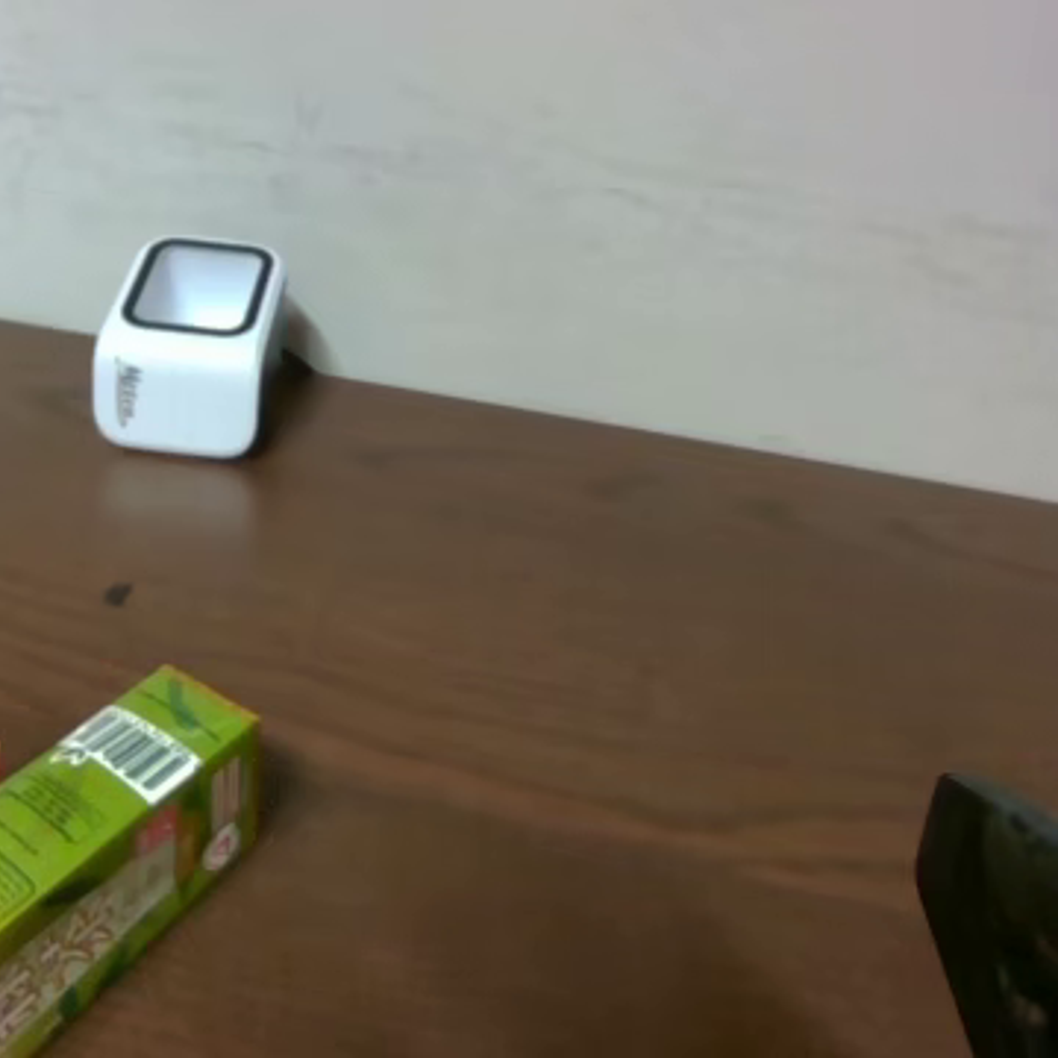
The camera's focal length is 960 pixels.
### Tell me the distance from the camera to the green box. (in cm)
22.0 centimeters.

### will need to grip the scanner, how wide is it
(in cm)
8.8 centimeters.

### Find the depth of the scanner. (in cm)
47.6 centimeters.

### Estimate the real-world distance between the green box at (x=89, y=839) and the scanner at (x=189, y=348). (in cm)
30.5 centimeters.

